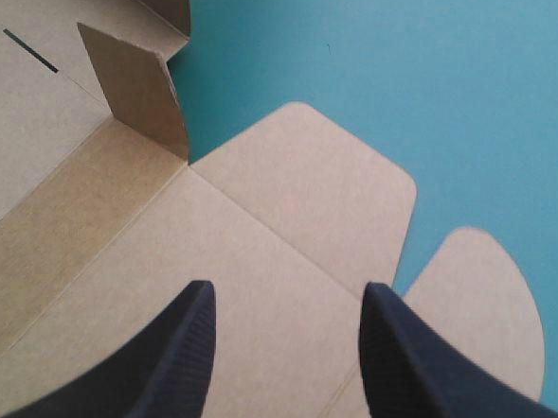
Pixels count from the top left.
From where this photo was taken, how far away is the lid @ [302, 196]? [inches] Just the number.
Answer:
15
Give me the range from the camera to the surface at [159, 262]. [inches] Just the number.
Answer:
13
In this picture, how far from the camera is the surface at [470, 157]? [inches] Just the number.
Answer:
15
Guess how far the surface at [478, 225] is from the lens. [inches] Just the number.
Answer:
14
